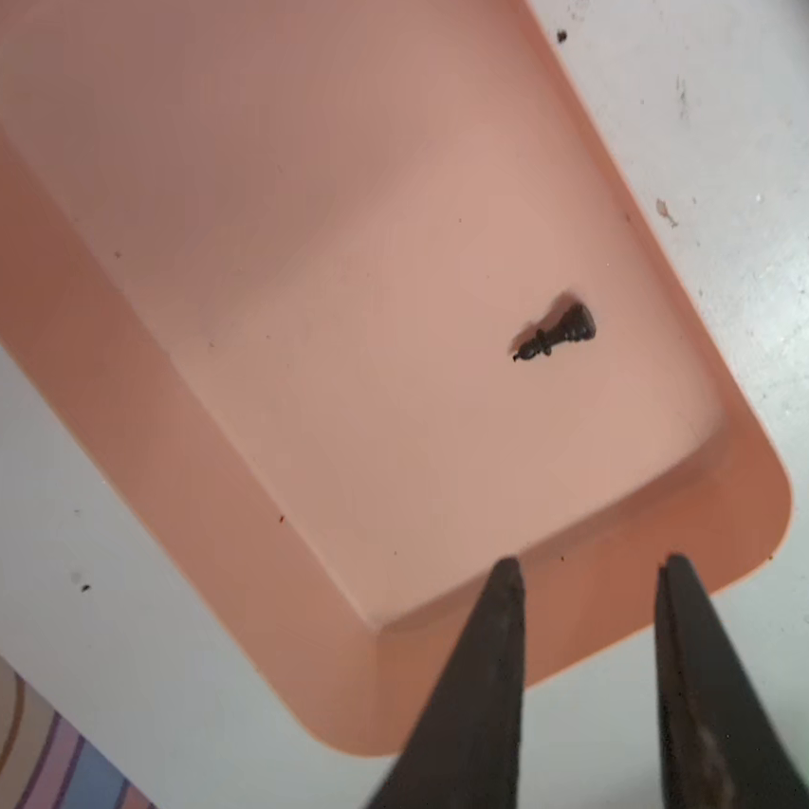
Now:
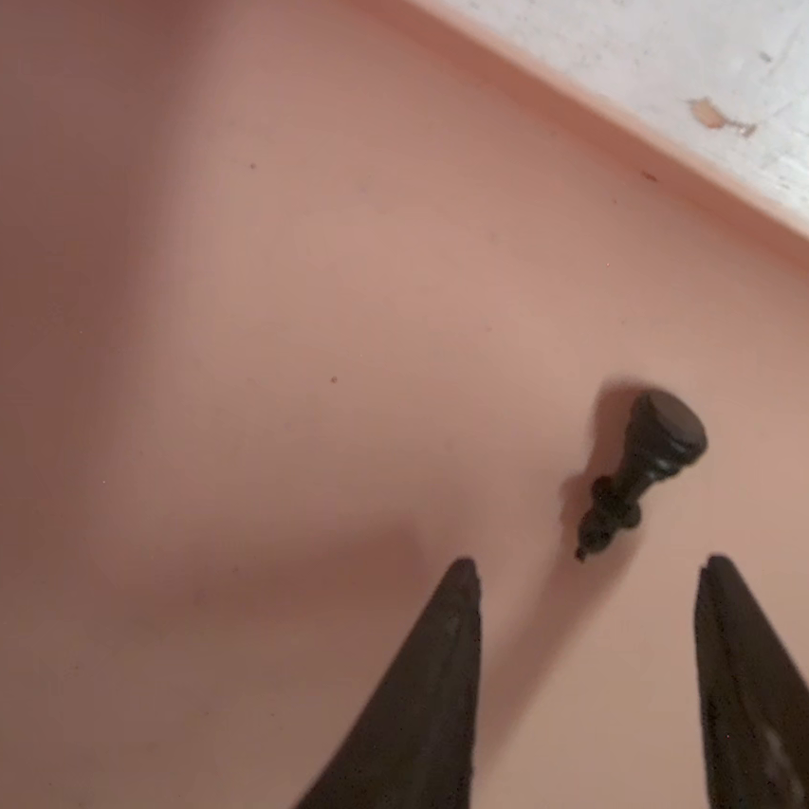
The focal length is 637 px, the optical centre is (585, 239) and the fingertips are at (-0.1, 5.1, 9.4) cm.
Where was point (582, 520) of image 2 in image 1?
[524, 343]
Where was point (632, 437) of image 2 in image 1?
[565, 317]
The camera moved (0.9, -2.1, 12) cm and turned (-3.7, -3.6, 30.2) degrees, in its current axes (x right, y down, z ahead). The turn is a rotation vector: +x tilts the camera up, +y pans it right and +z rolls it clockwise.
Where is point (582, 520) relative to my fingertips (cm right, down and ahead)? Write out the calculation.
Match in image 1: (524, 343)
Lens distortion: small
Without the rotation = (524, 343) rotated by (3.7, 3.6, -30.2) degrees = (612, 309)
Disparity in y = 309 − 520 = -211 px
Pixels from centre = 309 − 239 = 70 px
Depth = (focal length × move down − pixels from centre × move ahead) ÷ disparity = (637 × (-2.1) − 70 × 12) ÷ (-211) = (-1337.7 − 840) ÷ (-211) = -2177.7 ÷ (-211) = 10.3 cm
Right of the camera ≈ -0.1 cm
Down from the camera ≈ 4.2 cm
From the fingertips = (right, down, depth) − fingertips = (-0.1, 4.2, 10.3) − (-0.1, 5.1, 9.4) = (0.0, -0.9, 0.9) cm
Between the fingers? maybe
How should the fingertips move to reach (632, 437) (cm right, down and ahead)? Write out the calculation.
Match in image 1: (565, 317)
Lens distortion: small
Without the rotation = (565, 317) rotated by (3.7, 3.6, -30.2) degrees = (634, 267)
Disparity in y = 267 − 437 = -170 px
Pixels from centre = 267 − 239 = 28 px
Depth = (focal length × move down − pixels from centre × move ahead) ÷ disparity = (637 × (-2.1) − 28 × 12) ÷ (-170) = (-1337.7 − 336) ÷ (-170) = -1673.7 ÷ (-170) = 9.8 cm
Right of the camera ≈ 0.7 cm
Down from the camera ≈ 2.9 cm
From the fingertips = (right, down, depth) − fingertips = (0.7, 2.9, 9.8) − (-0.1, 5.1, 9.4) = (0.8, -2.2, 0.4) cm
Between the fingers? maybe
